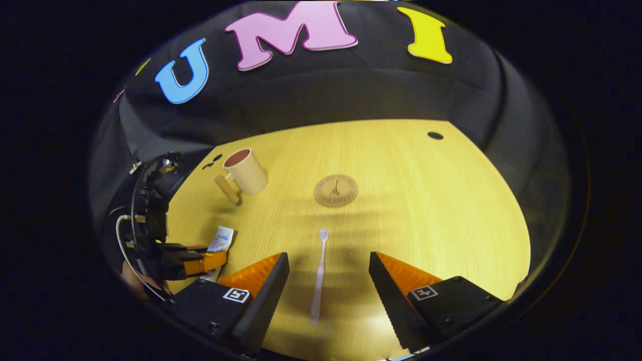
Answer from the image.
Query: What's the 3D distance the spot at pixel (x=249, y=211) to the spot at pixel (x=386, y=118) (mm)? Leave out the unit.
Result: 547
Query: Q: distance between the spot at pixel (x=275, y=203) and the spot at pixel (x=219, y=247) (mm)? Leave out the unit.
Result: 161
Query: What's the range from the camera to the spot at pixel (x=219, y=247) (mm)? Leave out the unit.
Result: 243
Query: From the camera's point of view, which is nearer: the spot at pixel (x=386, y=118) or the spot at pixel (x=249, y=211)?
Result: spot at pixel (x=249, y=211)
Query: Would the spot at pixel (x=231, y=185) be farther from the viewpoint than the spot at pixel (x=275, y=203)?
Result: Yes
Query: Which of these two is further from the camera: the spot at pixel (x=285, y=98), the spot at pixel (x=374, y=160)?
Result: spot at pixel (x=285, y=98)
